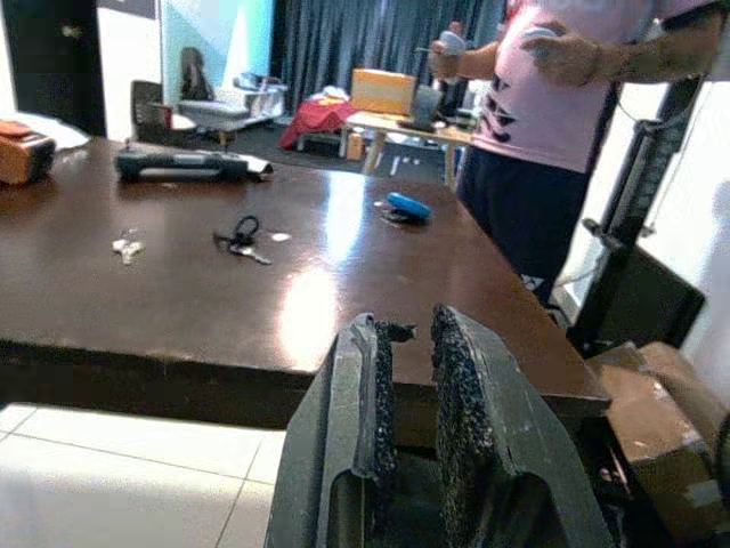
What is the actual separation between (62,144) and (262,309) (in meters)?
0.700

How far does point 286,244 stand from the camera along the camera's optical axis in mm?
586

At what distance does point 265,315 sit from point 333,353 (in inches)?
13.70

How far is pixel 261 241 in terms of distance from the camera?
0.582 meters

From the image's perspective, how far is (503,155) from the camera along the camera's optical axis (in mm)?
1040

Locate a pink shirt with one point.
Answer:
(548, 90)

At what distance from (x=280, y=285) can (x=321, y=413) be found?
411 millimetres

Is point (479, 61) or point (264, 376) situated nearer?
point (264, 376)

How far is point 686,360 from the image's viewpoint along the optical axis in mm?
1126

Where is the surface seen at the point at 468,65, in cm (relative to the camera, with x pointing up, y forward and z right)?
(51.5, 118.2, 26.3)

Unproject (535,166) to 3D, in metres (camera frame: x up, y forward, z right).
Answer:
(0.220, 1.006, 0.370)

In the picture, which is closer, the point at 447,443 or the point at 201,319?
the point at 447,443

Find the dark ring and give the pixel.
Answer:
(241, 231)

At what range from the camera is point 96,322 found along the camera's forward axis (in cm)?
38.5

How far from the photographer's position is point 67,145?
888 mm

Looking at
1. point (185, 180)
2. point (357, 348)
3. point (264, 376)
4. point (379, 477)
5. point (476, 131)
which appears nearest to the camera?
point (379, 477)

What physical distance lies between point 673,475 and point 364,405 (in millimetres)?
1048

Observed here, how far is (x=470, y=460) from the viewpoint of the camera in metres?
0.073

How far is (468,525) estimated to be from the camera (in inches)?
2.92
